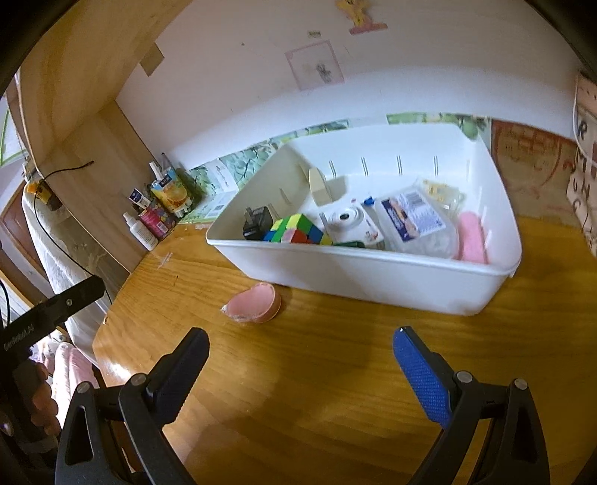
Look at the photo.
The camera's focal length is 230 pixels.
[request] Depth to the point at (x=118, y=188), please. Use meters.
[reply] 0.461 m
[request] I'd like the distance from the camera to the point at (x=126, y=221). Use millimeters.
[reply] 498 mm
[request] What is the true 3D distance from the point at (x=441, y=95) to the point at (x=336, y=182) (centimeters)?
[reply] 23.0 cm
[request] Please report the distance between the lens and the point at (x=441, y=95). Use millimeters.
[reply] 200 mm
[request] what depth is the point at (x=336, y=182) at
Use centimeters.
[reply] 37.6 cm
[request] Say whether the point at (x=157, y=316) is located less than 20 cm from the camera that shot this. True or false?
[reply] False
